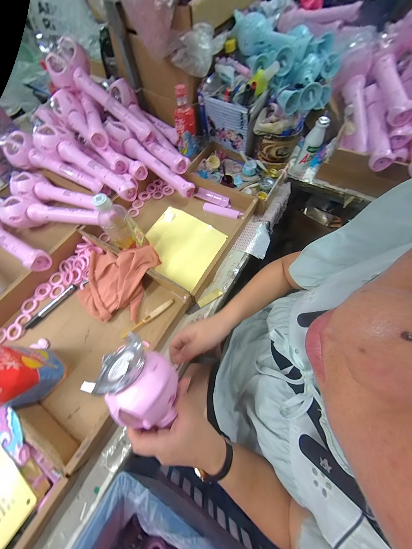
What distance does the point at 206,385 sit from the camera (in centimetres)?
47.7

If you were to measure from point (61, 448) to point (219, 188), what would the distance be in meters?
0.679

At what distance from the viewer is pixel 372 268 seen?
184mm

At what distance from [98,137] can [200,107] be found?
1.073ft

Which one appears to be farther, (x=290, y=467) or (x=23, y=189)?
(x=23, y=189)

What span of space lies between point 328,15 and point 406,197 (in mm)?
1371

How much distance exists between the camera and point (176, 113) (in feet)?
1.700

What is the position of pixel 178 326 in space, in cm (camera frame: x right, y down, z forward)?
(-6.4, 12.5, 42.2)

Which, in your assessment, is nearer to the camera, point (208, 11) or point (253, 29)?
point (253, 29)

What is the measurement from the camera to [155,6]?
0.398 metres

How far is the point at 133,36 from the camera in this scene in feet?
1.633

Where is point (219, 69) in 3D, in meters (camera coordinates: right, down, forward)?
(0.038, -0.589, 0.521)

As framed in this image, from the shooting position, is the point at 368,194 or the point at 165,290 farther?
the point at 368,194

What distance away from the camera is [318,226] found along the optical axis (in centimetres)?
83.9

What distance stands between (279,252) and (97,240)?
2.904ft

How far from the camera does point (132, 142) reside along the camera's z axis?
0.566 meters

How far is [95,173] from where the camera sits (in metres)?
0.498

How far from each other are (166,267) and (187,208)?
21.7cm

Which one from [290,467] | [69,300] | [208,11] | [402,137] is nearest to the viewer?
[290,467]

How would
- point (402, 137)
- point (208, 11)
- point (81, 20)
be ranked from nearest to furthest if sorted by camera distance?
point (402, 137)
point (208, 11)
point (81, 20)

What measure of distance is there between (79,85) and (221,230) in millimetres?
598

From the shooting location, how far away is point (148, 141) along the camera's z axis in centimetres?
58.1

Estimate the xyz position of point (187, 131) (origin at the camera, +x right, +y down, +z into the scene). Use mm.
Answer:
(-57, -437, 551)
